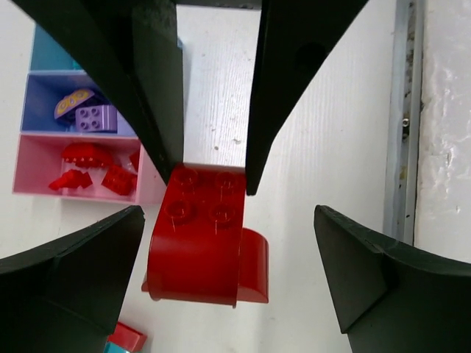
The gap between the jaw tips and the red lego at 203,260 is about 0.052 m.
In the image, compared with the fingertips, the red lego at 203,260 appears lower.
